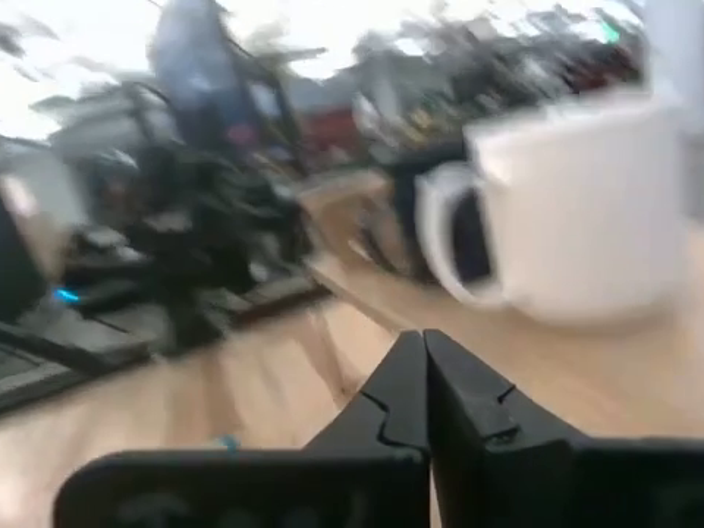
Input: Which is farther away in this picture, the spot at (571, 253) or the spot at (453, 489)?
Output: The spot at (571, 253)
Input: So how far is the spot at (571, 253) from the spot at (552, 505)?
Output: 6.4in
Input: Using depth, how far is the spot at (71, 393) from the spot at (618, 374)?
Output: 29.7in
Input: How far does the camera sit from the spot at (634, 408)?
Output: 6.1in
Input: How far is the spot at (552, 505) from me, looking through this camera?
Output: 1.7in
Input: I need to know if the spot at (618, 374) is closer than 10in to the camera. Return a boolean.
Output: True
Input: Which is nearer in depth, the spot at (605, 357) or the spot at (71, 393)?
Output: The spot at (605, 357)
